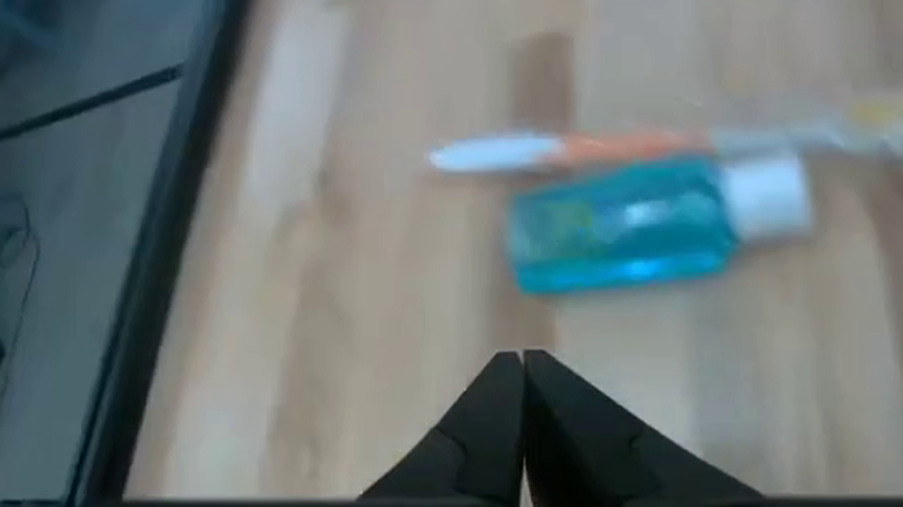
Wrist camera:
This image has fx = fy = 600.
Could you estimate how far the blue mouthwash bottle is from the camera (cm)? Format: JSON Answer: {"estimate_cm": 18.2}
left/right + up/down from the tool axis to the blue mouthwash bottle
In cm, please. Format: JSON Use signs: + is right and up. Answer: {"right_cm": 4.4, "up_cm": 0.6}
